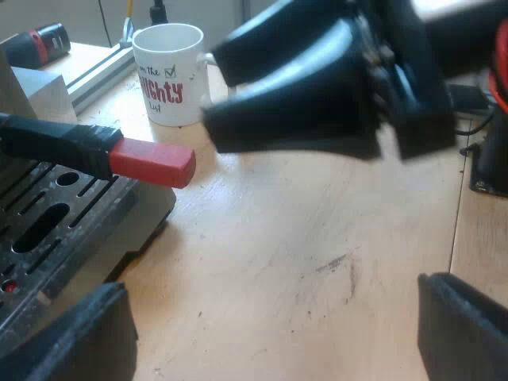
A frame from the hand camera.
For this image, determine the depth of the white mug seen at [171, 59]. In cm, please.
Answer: It's about 51.8 cm away.
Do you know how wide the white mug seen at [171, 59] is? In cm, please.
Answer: Approximately 7.6 cm.
